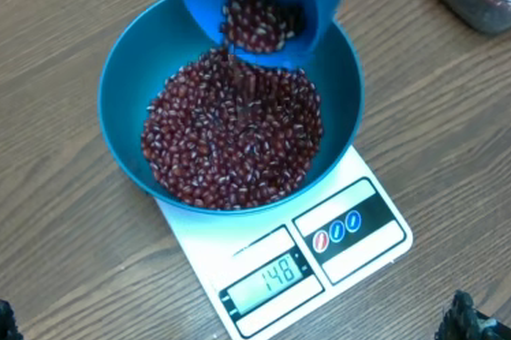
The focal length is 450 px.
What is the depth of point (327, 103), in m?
0.317
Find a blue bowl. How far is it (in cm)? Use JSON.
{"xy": [161, 41], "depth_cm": 32.5}
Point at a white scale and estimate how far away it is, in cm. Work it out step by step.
Location: (278, 258)
Opposite edges: (199, 278), (375, 179)
Size in the image = √((375 − 199)² + (278 − 179)²) = 202 px
True size ≈ 15.1 cm
Depth = focal length × true size ÷ size in the image = 450 × 15.1 ÷ 202 = 33.6 cm
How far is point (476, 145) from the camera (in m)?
0.363
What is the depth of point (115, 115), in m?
0.295
